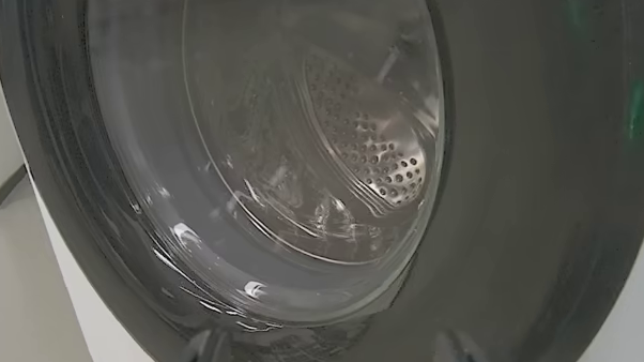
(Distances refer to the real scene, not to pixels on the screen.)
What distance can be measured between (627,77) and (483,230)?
0.291ft

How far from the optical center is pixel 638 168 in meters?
0.20

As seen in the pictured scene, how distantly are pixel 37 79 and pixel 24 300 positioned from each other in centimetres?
85.8

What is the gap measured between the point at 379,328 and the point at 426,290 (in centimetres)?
5.3

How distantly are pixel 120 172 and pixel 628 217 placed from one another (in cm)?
38.3

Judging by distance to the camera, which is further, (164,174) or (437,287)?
(164,174)

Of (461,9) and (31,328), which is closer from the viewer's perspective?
(461,9)

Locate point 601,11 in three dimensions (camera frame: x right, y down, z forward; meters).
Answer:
(0.098, -0.058, 0.202)

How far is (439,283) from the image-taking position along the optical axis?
11.22 inches

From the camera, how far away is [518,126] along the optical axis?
0.24m

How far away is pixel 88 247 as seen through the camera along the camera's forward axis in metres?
0.46

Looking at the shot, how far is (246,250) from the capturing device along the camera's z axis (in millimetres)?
443

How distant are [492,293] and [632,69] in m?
0.12

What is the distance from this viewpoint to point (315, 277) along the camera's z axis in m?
0.41

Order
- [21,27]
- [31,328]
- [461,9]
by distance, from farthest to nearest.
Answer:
1. [31,328]
2. [21,27]
3. [461,9]

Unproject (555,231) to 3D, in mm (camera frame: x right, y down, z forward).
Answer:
(102, 22, 231)

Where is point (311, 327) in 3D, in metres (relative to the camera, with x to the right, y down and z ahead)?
(-0.008, 0.107, 0.378)

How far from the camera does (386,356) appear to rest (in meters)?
0.32

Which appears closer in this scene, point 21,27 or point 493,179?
point 493,179

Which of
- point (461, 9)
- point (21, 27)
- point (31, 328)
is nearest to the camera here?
point (461, 9)

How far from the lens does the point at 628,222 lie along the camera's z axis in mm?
210

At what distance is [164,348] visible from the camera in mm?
441

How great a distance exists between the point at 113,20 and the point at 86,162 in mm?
114
